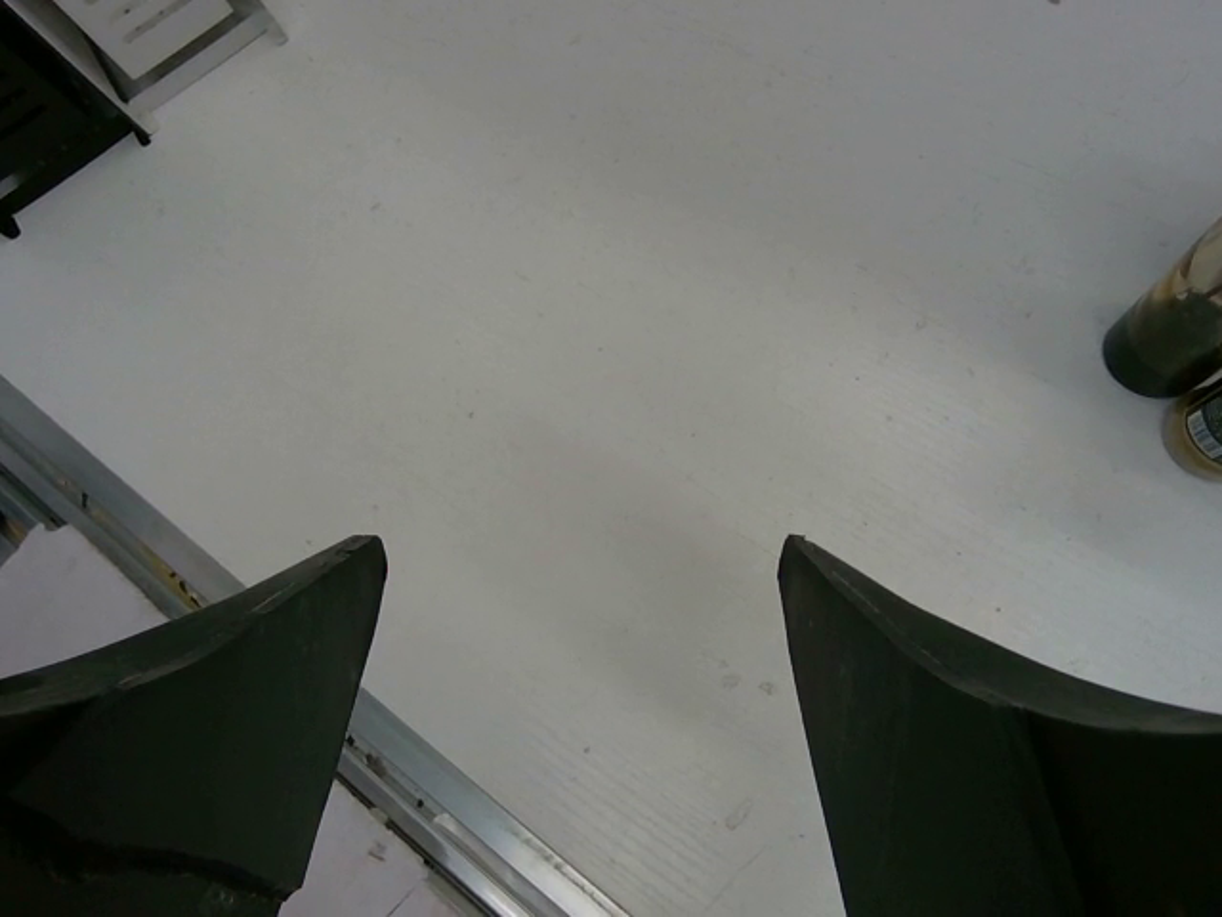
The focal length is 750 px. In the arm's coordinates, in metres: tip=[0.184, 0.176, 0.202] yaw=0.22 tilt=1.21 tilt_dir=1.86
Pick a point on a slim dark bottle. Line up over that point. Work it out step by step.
Slim dark bottle: pixel (1165, 344)
Where the gripper would land: (677, 640)
Offset right in the picture ≈ 0.198 m
Offset up in the picture ≈ 0.107 m
Picture right, in the arm's axes = (cos(yaw), sin(yaw)) = (cos(0.22), sin(0.22)) = (0.976, 0.218)
Picture up, in the arm's axes = (-sin(yaw), cos(yaw)) = (-0.218, 0.976)
Move = offset right × picture right + offset up × picture up = 0.198 × (0.976, 0.218) + 0.107 × (-0.218, 0.976) = (0.170, 0.148) m
New position = tip + move = (0.184, 0.176) + (0.170, 0.148) = (0.354, 0.324) m
Distance to move = √(0.170² + 0.148²) = 0.225 m
Already lined up (within 0.02 m)? 0.225 ≥ 0.02, so no
